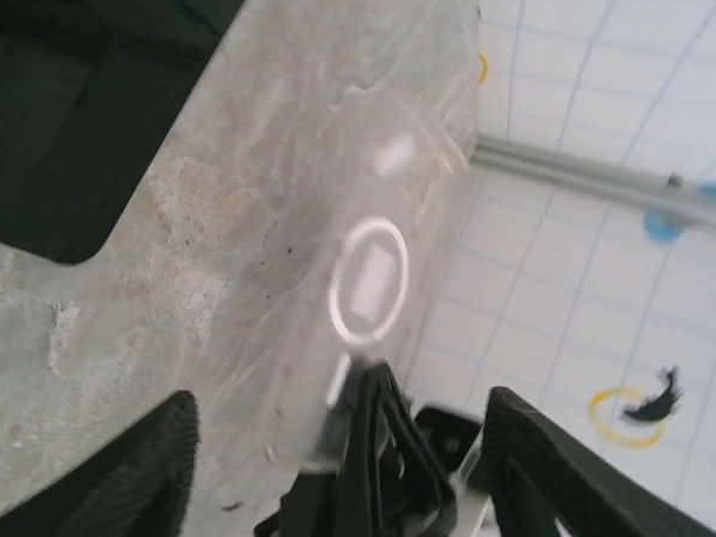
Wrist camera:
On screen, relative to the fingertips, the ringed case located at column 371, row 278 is higher.
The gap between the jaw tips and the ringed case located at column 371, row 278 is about 10cm.
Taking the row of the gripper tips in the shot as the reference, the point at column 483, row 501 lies below it.
